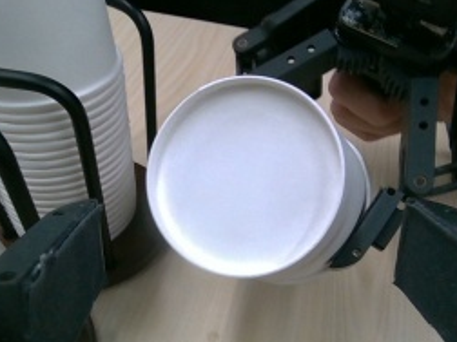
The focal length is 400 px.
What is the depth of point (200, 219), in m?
0.111
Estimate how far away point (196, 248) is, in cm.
10.9
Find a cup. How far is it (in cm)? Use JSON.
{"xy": [258, 183], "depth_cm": 10.6}
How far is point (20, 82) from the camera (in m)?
0.134
